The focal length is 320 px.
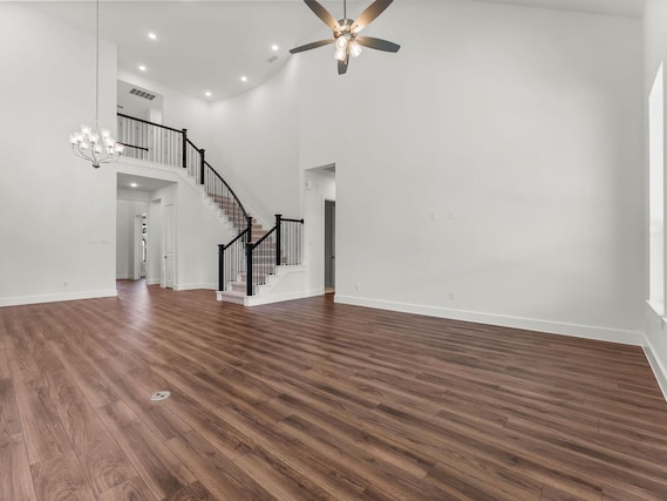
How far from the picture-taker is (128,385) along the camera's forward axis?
257cm

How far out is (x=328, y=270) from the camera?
29.5 feet

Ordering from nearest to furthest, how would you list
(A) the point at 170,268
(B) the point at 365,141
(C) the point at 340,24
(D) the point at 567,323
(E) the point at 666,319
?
(E) the point at 666,319
(C) the point at 340,24
(D) the point at 567,323
(B) the point at 365,141
(A) the point at 170,268

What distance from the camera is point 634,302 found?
3.77m

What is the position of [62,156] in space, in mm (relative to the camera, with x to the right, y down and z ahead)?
(-5666, -1960, 6662)

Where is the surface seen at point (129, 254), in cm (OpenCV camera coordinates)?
(-781, 14, 1222)

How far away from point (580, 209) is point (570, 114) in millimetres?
1211

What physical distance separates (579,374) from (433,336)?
5.00 ft

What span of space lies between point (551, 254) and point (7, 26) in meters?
10.3

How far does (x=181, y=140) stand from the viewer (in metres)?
9.49

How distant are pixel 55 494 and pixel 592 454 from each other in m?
2.69

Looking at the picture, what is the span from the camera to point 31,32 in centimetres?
636

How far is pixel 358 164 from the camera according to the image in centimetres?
627

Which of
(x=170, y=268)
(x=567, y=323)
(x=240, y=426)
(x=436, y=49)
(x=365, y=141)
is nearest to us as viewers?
(x=240, y=426)

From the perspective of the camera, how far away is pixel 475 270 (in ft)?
15.9

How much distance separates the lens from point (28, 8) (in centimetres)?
631

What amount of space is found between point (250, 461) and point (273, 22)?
7.99 meters

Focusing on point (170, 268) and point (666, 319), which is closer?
point (666, 319)

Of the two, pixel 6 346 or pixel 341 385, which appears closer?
pixel 341 385

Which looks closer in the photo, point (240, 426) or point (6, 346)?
point (240, 426)

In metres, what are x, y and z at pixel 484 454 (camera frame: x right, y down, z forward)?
(0.82, 1.11, 1.76)

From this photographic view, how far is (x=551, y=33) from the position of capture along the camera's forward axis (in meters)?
4.20

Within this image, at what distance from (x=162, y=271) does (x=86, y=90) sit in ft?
15.6
